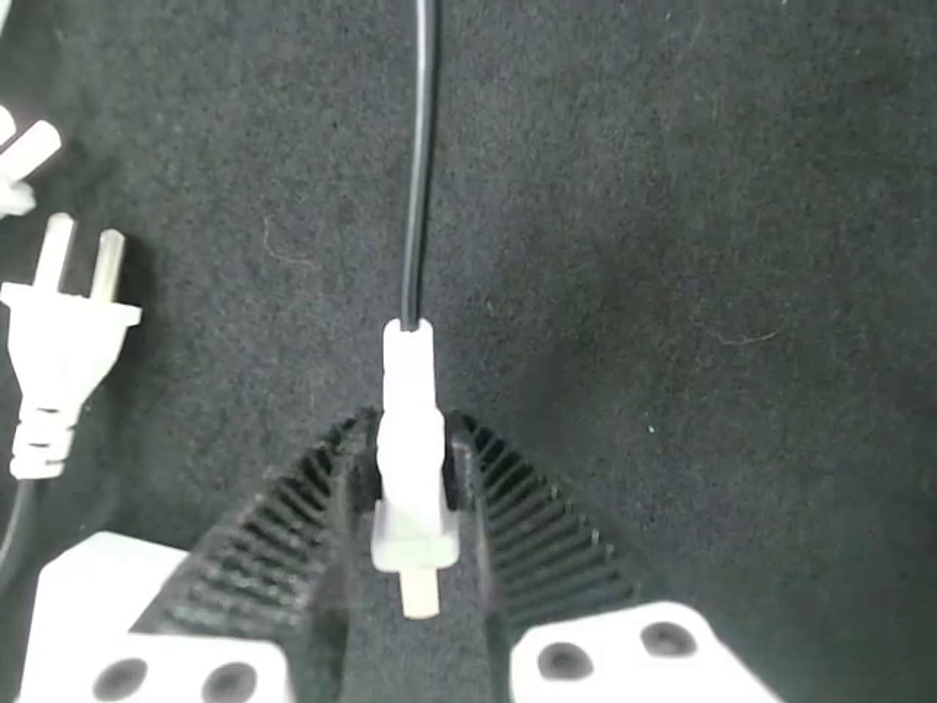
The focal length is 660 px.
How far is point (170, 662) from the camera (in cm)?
7.3
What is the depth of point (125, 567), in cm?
14.2
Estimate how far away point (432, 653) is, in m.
0.152
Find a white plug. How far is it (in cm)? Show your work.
Location: (415, 538)
Endpoints: (415, 330), (415, 617)
Size in the image = 617 − 330 = 287 px
True size ≈ 5.4 cm
Distance from the camera = focal length × true size / size in the image = 660 × 5.4 / 287 = 12.4 cm
